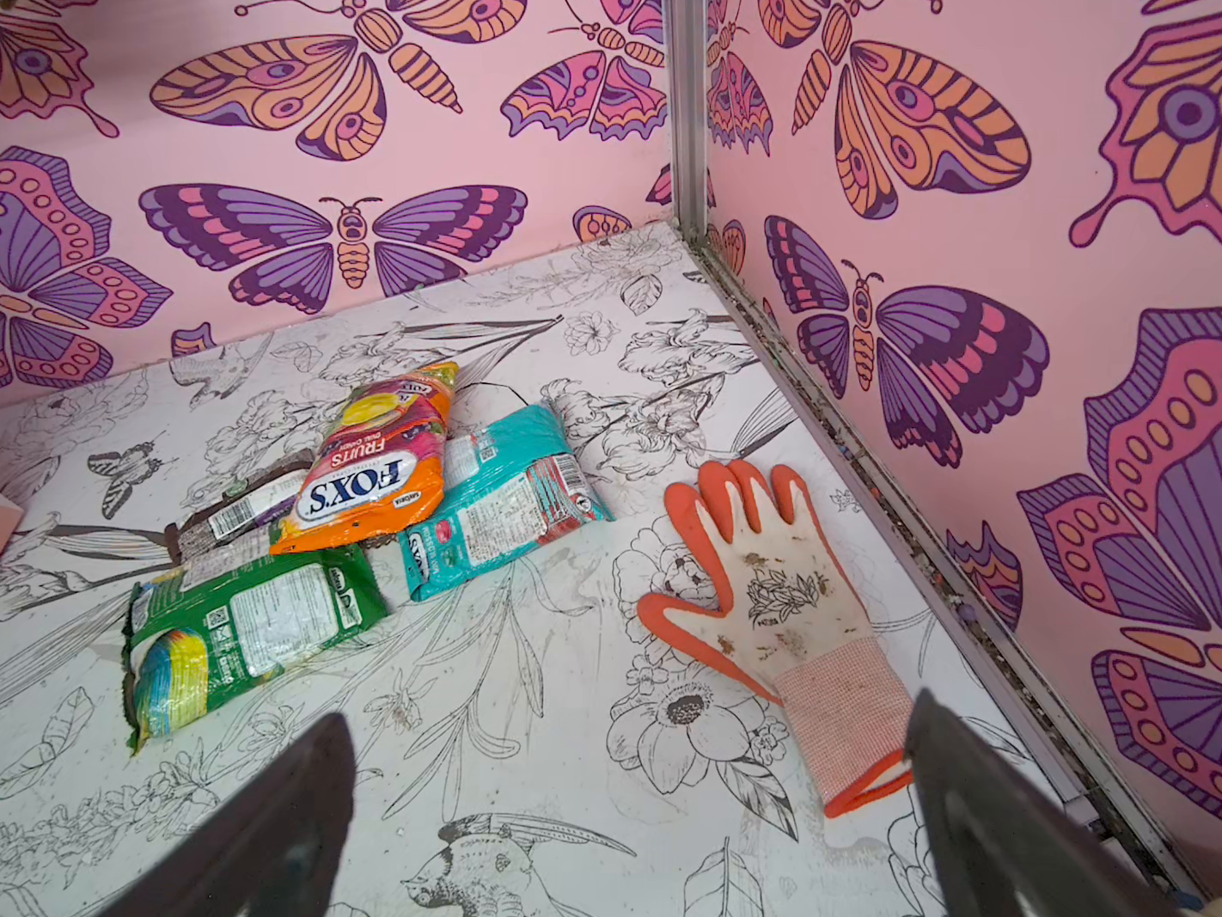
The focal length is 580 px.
If the green packet at [240, 614] shifted slightly left in the frame, would the horizontal distance between the green packet at [240, 614] and the teal packet at [521, 496] shrink?
Answer: no
In this photo, which way should my eyes move to go from the teal packet at [521, 496] to the orange glove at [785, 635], right or left?
Answer: right
If the orange glove drifted to the right in the image, would it gain clearance from the green packet at [240, 614]?
Answer: yes
